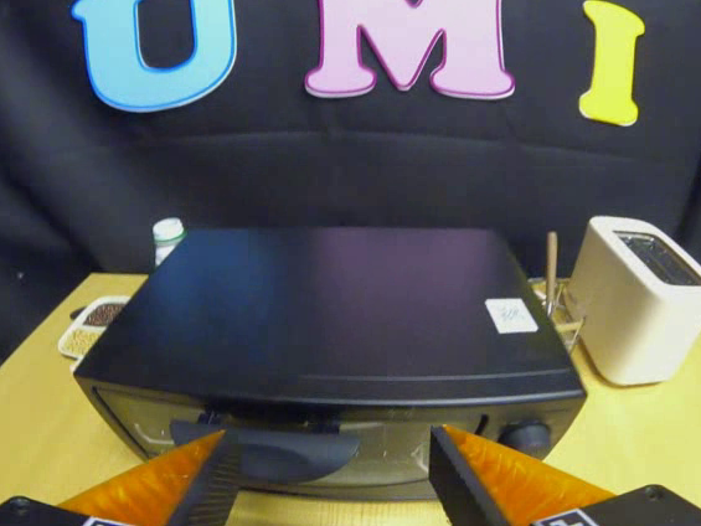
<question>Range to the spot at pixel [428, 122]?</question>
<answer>Somewhere near 62.0 cm.</answer>
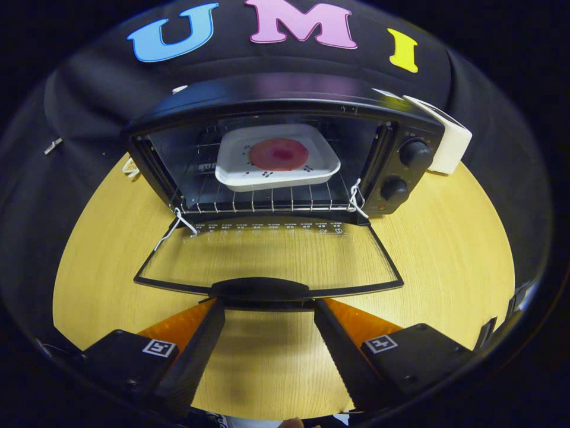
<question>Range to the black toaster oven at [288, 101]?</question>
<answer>Somewhere near 10.5 cm.</answer>
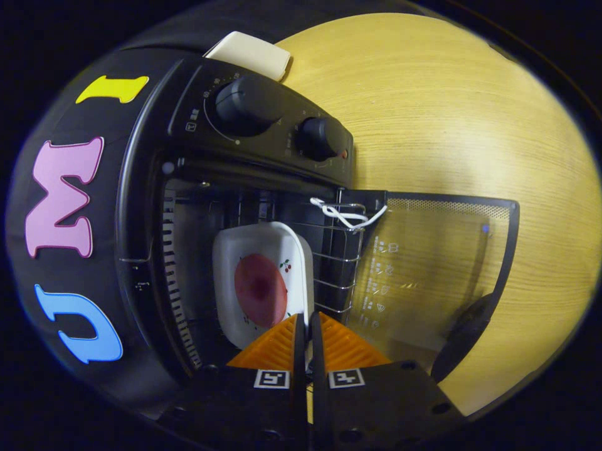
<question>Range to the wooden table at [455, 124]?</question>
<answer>Somewhere near 10.9 cm.</answer>
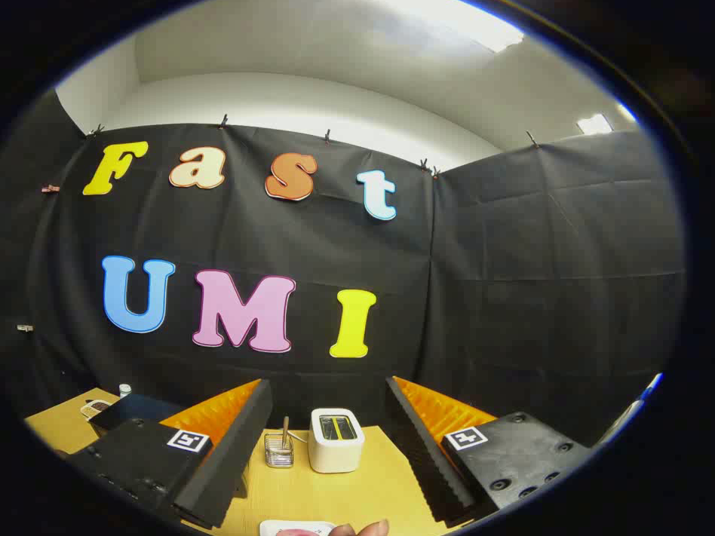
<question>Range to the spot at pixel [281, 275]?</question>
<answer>Somewhere near 76.7 cm.</answer>
